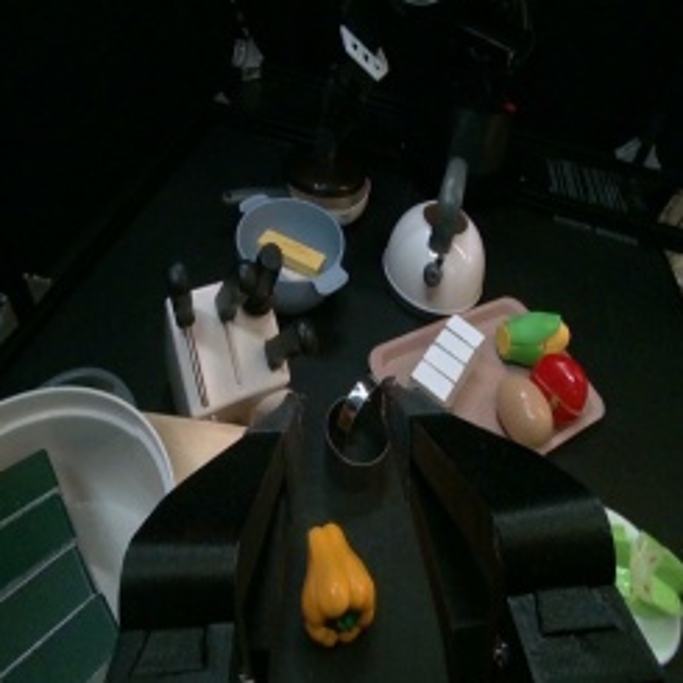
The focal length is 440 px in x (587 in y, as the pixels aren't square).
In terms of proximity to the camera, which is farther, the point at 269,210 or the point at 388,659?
the point at 269,210

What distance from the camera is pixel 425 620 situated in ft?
1.084

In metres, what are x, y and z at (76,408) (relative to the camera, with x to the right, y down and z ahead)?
(-0.134, 0.025, 0.217)

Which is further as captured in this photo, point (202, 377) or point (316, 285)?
point (316, 285)

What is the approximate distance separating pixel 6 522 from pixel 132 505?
0.208ft

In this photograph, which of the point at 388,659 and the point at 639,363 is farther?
the point at 639,363

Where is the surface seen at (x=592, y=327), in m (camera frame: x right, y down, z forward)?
(0.321, -0.013, 0.559)

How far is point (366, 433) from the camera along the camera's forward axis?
1.361 feet

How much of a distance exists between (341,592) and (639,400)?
16.01 inches

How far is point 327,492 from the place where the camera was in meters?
0.380

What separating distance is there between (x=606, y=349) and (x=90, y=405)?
21.88 inches

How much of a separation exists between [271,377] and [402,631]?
0.564 feet

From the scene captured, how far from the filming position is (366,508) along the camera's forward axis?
375mm

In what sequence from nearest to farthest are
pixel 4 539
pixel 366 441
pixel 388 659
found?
pixel 4 539 < pixel 388 659 < pixel 366 441

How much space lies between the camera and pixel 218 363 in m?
0.307

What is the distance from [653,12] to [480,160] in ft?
1.242

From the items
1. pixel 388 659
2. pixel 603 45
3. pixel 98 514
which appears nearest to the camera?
pixel 98 514

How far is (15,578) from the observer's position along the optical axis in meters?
0.167

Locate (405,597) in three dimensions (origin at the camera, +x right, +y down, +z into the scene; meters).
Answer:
(0.050, 0.149, 0.338)

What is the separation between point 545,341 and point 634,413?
0.121 metres

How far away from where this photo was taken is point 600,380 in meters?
0.509

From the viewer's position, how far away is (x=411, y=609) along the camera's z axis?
1.096ft

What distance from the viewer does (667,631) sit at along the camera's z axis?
332mm
